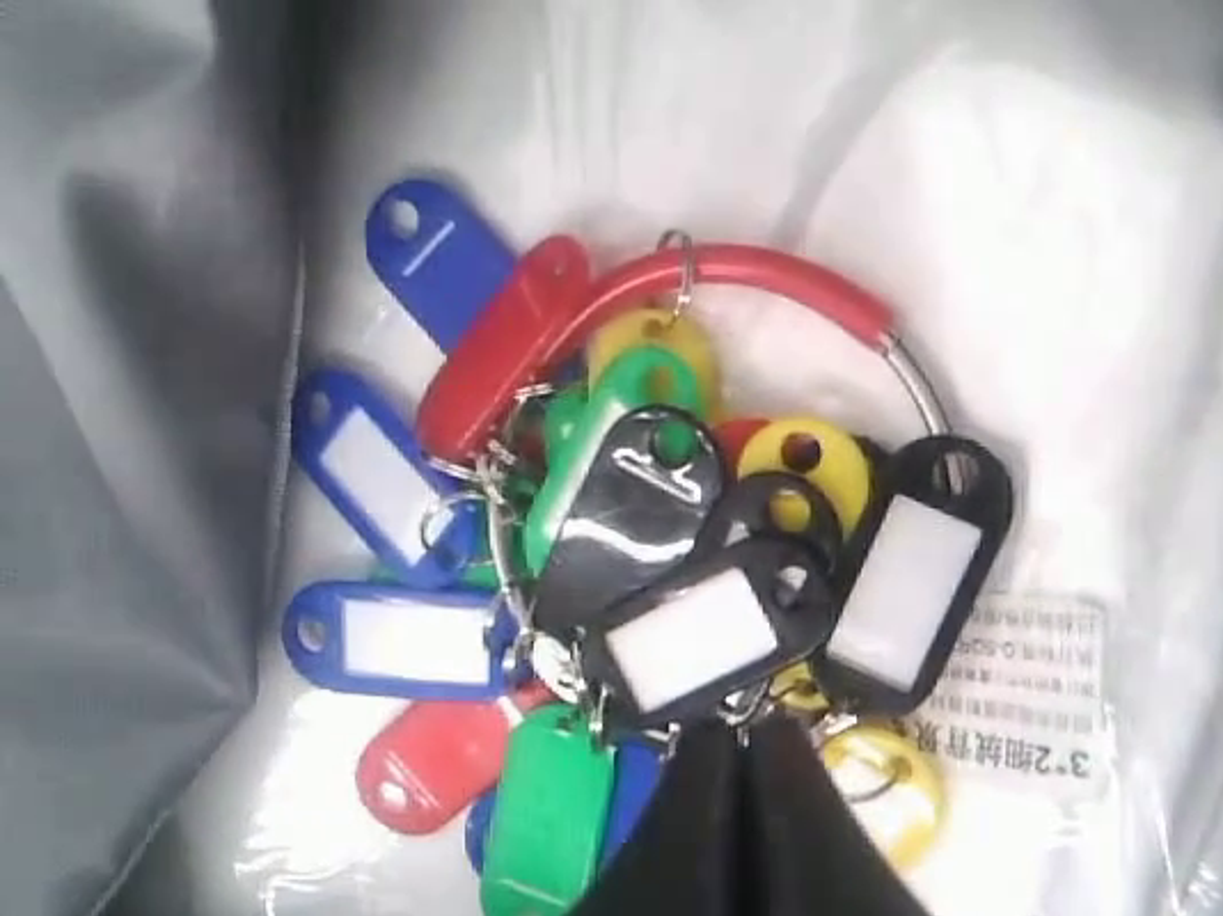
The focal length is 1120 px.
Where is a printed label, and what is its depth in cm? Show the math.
Pixel: (1015, 708)
Endpoints: (1000, 777), (1036, 596)
Apparent size = sqrt((1036 - 1000)^2 + (777 - 596)^2) = 185 px
True size: about 3.0 cm
Distance from the camera = focal length * true size / apparent size = 1120 * 3.0 / 185 = 18.2 cm
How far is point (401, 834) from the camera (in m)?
0.22
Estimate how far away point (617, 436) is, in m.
0.19
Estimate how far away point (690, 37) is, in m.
0.20
